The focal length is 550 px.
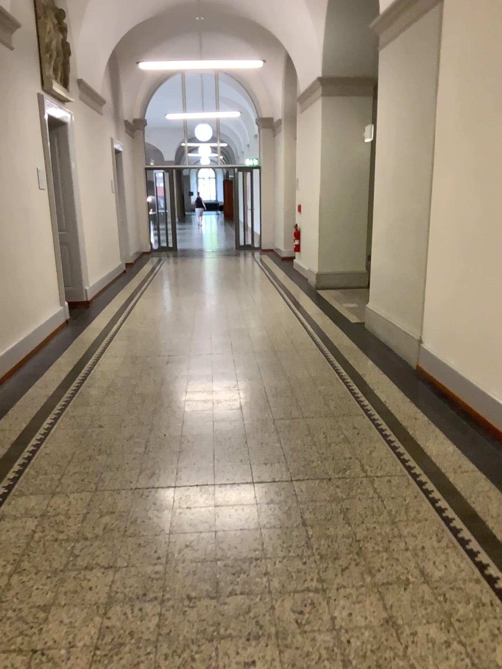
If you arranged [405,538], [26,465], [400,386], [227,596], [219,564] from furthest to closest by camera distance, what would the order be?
[400,386], [26,465], [405,538], [219,564], [227,596]

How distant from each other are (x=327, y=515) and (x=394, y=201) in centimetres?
301

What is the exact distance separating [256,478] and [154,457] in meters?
0.63

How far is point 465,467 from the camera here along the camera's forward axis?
3000 mm

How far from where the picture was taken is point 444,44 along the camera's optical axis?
12.4 ft

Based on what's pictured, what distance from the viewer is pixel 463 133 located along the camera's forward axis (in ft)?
12.0

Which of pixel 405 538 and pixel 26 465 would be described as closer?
pixel 405 538

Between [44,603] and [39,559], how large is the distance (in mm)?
278

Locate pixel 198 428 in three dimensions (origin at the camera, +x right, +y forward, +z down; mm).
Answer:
(-341, 3535, 615)

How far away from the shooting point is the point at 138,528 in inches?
97.3

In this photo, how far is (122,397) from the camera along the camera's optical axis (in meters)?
4.08

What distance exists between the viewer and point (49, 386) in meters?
4.31

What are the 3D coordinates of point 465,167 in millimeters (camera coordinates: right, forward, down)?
(1413, 3656, -1095)

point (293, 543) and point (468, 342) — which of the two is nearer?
point (293, 543)

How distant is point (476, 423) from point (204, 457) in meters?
1.77

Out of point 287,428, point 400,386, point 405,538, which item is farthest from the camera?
point 400,386

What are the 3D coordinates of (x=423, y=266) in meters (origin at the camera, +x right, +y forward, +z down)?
(1.39, 4.48, -0.54)

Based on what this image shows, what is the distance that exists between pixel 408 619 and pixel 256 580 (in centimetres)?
57

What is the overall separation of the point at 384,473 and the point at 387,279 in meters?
2.41

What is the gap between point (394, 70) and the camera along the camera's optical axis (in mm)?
4555

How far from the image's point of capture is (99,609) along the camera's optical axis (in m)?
2.00

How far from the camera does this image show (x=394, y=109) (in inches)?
180

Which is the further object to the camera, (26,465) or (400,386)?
(400,386)
